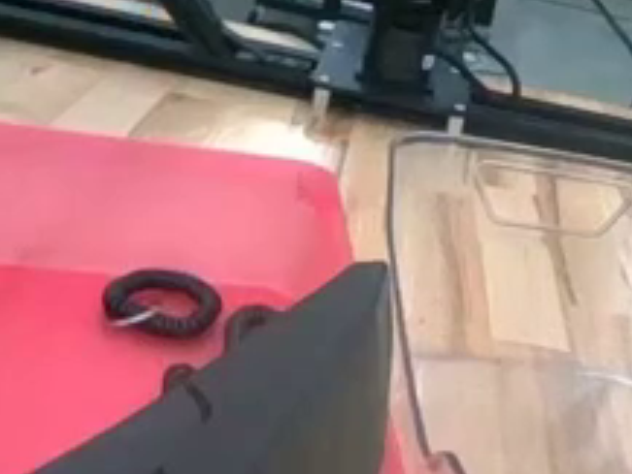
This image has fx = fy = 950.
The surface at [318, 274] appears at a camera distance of 17.6 inches.
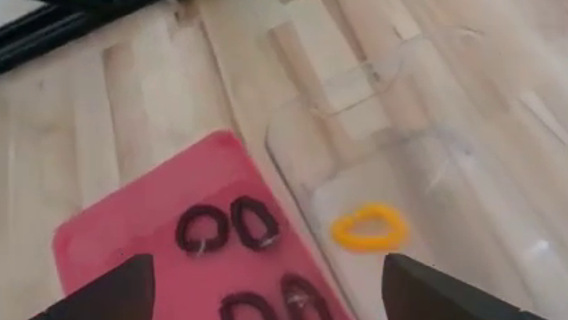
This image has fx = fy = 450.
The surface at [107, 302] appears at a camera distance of 2.8 inches.
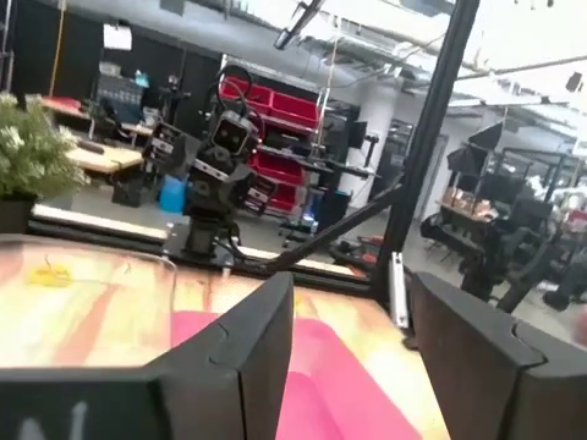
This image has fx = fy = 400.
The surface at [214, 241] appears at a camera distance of 29.4 inches.
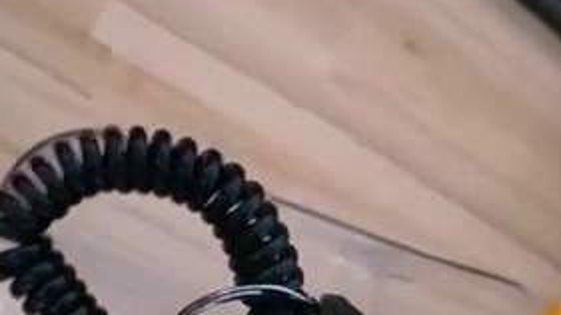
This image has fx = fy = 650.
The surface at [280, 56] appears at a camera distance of 14.3 inches.
